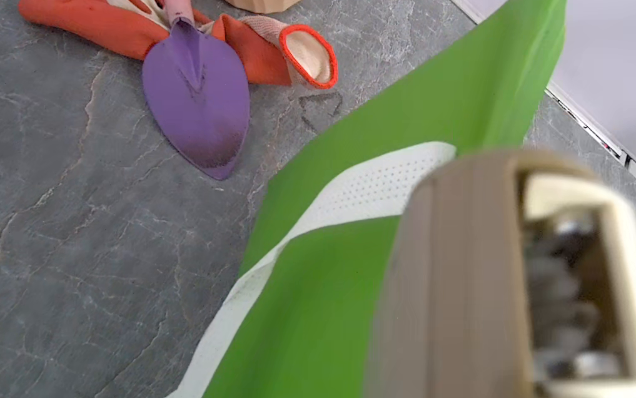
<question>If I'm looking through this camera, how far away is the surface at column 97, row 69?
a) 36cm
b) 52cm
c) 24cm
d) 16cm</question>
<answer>a) 36cm</answer>
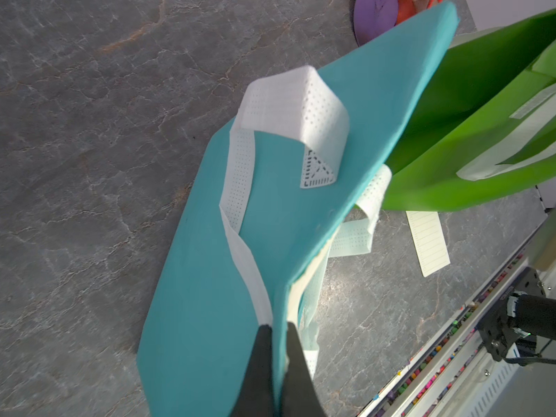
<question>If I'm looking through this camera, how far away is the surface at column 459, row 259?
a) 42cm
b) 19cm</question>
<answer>a) 42cm</answer>
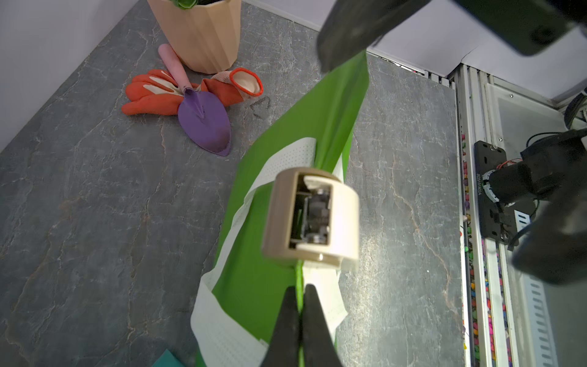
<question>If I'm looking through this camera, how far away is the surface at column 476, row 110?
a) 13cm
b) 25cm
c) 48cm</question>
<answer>c) 48cm</answer>
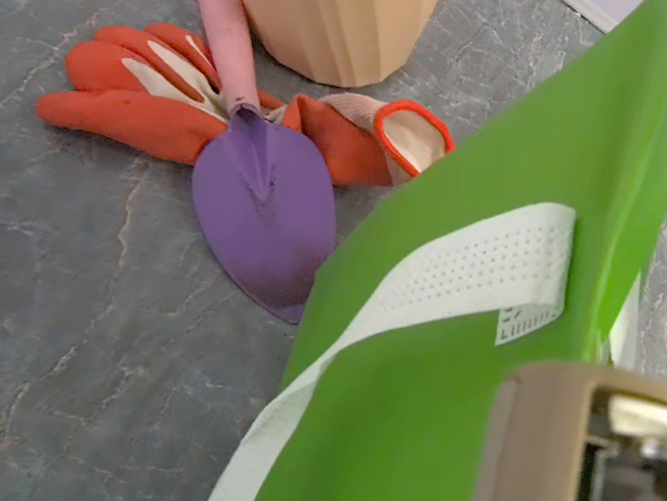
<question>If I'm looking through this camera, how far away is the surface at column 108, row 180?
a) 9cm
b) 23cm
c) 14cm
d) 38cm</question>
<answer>d) 38cm</answer>
